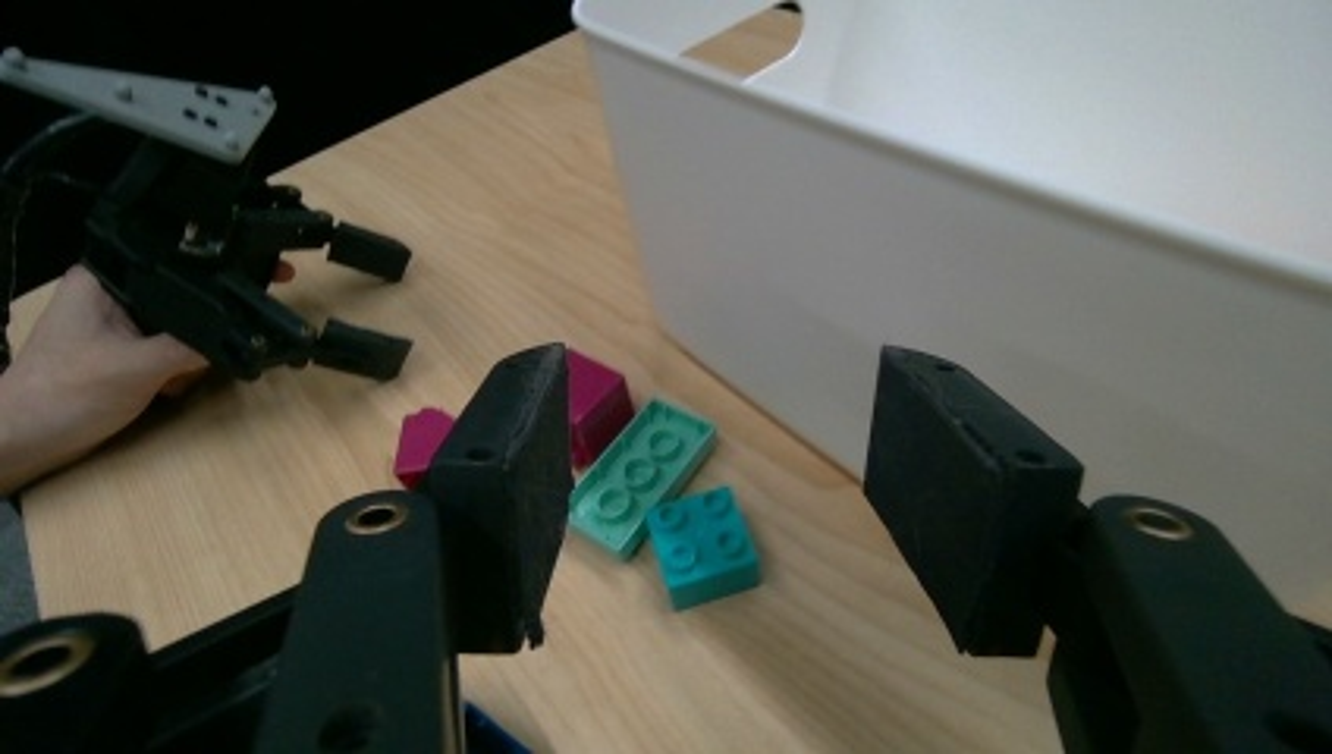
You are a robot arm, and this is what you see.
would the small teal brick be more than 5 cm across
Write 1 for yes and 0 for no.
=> 0
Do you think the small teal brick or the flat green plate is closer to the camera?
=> The small teal brick is closer to the camera.
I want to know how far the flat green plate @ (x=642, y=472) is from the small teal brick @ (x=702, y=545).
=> The distance is about 4.6 cm.
